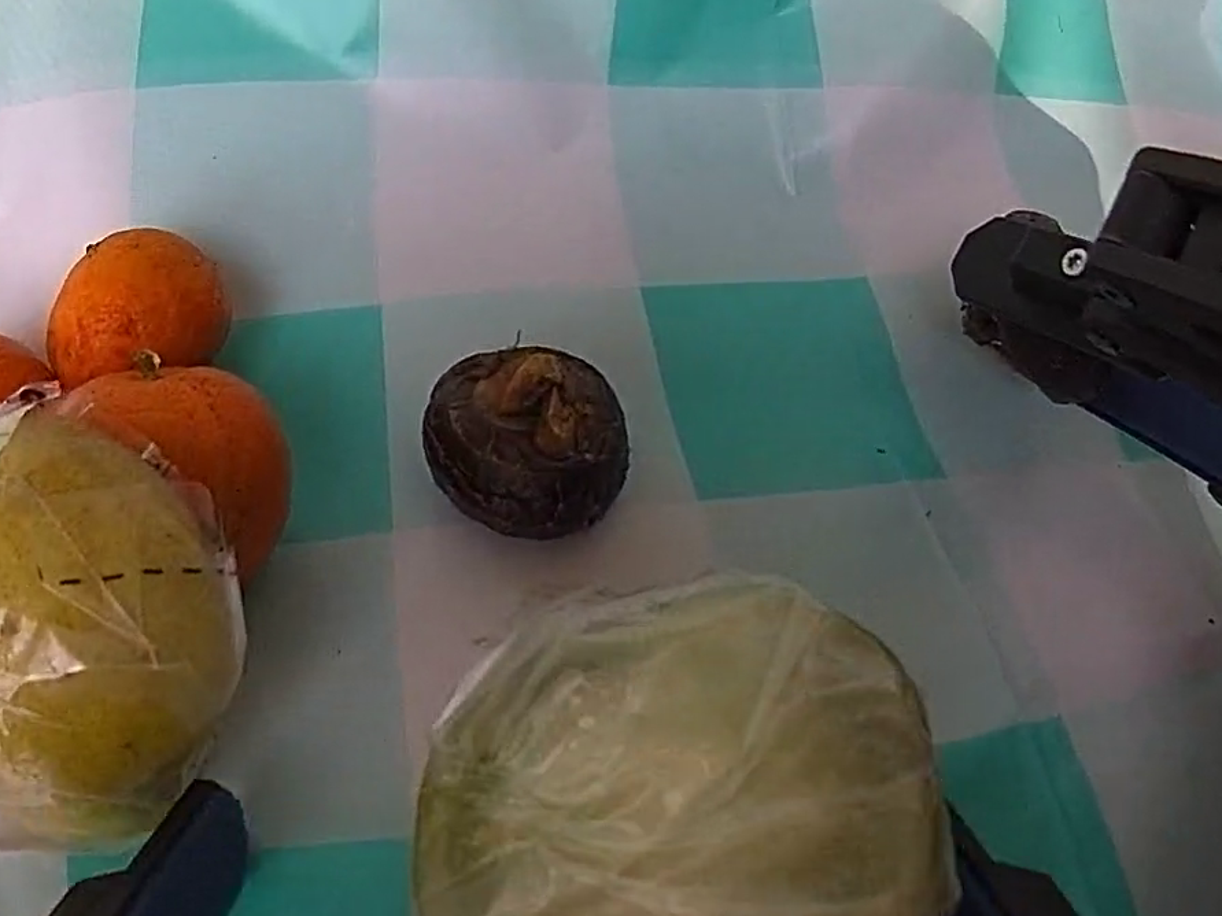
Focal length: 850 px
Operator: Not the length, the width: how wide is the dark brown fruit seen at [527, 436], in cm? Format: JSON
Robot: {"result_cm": 3.5}
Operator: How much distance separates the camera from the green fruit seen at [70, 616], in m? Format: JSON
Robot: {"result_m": 0.084}
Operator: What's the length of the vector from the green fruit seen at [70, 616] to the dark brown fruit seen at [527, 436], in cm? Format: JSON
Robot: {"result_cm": 7.8}
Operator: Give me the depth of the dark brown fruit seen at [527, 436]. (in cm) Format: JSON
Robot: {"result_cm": 13.8}
